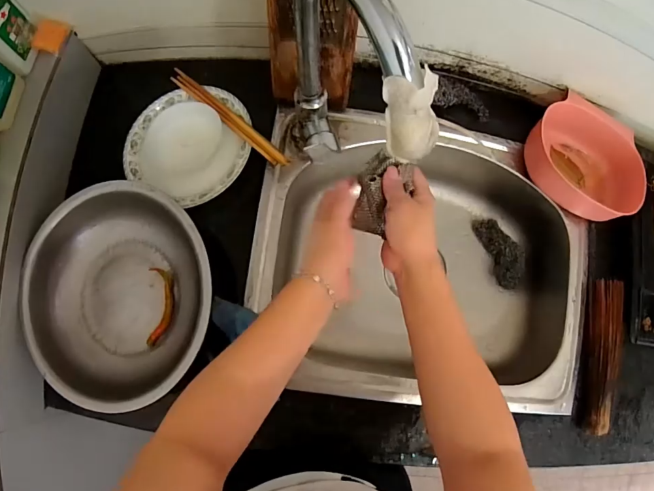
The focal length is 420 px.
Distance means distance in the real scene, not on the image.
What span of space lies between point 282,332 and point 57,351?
39.1 cm

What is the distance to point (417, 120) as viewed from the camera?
0.25 metres

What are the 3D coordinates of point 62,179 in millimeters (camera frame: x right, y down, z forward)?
(-425, -124, 580)

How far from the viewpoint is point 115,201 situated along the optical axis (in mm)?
554

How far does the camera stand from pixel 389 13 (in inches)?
8.74

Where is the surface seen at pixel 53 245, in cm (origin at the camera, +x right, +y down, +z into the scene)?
(-40.0, -1.6, 52.3)

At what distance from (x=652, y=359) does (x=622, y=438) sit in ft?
0.51

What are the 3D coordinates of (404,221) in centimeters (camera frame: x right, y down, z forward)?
(7.3, -2.3, 39.0)

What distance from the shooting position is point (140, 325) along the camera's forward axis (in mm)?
579

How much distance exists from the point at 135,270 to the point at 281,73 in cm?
35.5

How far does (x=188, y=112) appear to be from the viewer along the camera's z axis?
1.810ft

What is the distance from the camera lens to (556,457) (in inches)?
20.92

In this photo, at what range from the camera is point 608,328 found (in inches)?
20.59

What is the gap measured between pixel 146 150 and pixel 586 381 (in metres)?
0.75

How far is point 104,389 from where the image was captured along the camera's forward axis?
1.570 feet

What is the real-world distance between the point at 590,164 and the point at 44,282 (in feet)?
2.95

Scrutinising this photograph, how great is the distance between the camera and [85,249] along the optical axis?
1.815ft
